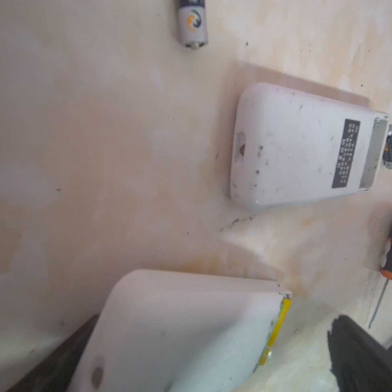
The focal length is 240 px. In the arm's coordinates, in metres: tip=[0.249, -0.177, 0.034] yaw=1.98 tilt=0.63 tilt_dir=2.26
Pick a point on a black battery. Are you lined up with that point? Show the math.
Black battery: pixel (192, 16)
Going straight down, the gripper lands at: (213, 327)
Error right in the image: about 0.005 m (measured parallel to the ground, though from here the point appears left of the landing spot)
Error up in the image: about 0.106 m
Image right, in the arm's axes = (cos(yaw), sin(yaw)) = (cos(1.98), sin(1.98)) = (-0.398, 0.917)
Image up, in the arm's axes = (-sin(yaw), cos(yaw)) = (-0.917, -0.398)
Move = error right * image right + error up * image up = 0.005 * (-0.398, 0.917) + 0.106 * (-0.917, -0.398) = (-0.099, -0.038) m
Goal = tip + move = (0.249, -0.177) + (-0.099, -0.038) = (0.150, -0.215) m
Length of the move = sqrt((-0.099)^2 + (-0.038)^2) = 0.106 m
Lined up (within 0.02 m)? 0.106 >= 0.02, so no
